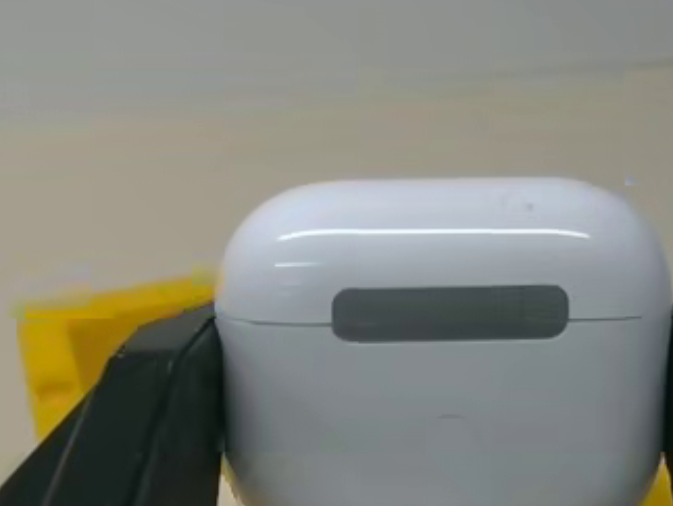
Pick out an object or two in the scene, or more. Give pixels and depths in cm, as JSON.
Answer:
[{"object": "white case", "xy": [442, 359], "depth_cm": 8.5}]

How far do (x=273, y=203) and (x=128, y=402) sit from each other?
0.097 ft

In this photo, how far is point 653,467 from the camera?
8.9cm

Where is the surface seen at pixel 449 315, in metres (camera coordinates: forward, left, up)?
(0.084, -0.012, -0.007)

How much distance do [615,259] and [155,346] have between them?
48mm

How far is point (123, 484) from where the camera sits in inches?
2.49

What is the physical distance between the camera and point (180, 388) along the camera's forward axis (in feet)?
0.25

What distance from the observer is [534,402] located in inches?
3.35

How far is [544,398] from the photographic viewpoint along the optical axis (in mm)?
85

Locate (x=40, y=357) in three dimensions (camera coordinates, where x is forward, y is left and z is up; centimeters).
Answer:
(19.8, 7.1, -2.5)

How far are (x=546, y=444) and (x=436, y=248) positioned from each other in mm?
24

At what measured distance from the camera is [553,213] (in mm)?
85

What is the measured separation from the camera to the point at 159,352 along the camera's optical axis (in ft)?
0.27

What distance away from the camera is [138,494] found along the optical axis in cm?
6.3
